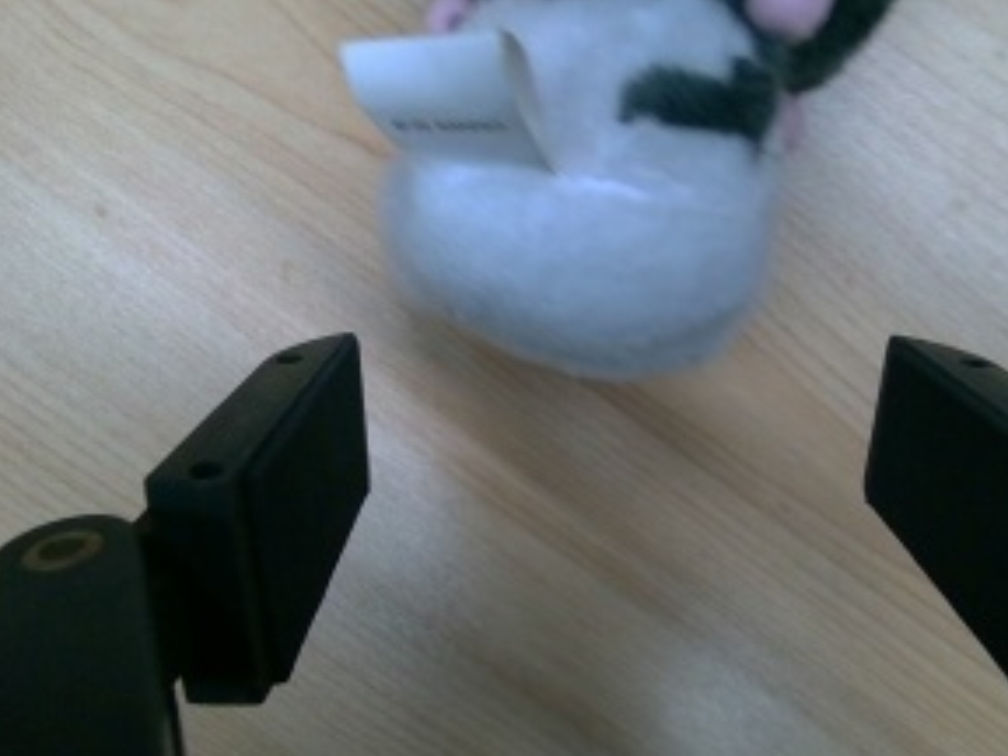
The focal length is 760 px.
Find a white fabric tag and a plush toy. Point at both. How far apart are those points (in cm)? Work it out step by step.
White fabric tag: pixel (439, 85), depth ≈ 7.1 cm
Plush toy: pixel (589, 260), depth ≈ 8.3 cm
Difference in the image plane ≈ 2.1 cm
Depth difference = 8.3 - 7.1 = 1.2 cm
Total distance = √(difference in the image plane² + depth difference²) = √(2.1² + 1.2²) = 2.4 cm
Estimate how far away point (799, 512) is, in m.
0.136
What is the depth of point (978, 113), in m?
0.131
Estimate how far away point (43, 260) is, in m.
0.135
